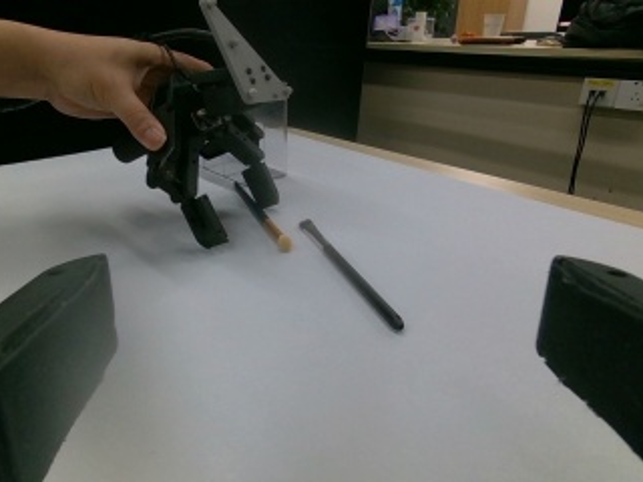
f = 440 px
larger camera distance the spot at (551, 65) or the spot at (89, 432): The spot at (551, 65).
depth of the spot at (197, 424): 0.190m.
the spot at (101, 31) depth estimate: 0.732m.
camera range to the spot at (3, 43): 0.274m.
